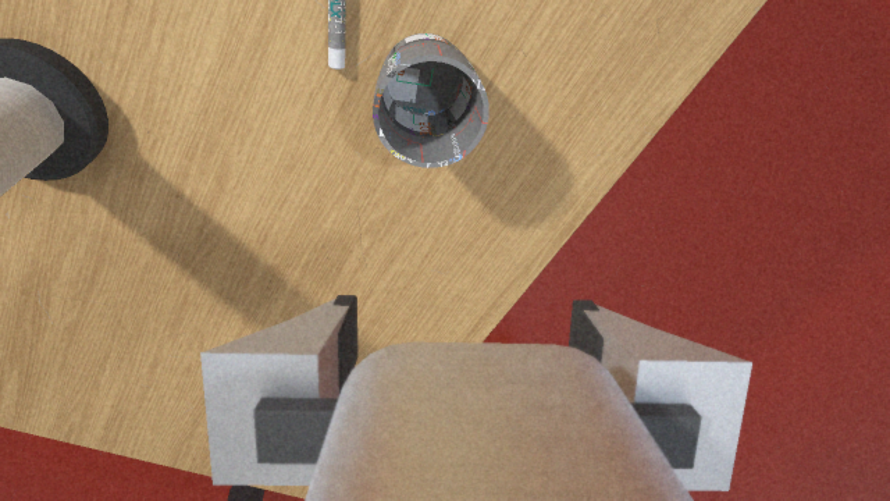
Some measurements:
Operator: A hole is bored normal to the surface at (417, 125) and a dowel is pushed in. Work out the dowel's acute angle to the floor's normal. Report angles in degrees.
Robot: 84°.
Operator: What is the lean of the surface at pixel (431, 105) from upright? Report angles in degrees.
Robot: 90°.
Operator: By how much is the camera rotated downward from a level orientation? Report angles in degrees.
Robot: 55°.
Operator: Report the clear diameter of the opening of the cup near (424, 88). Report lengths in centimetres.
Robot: 6.1 cm.
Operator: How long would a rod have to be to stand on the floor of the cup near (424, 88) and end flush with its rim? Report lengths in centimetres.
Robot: 6.7 cm.
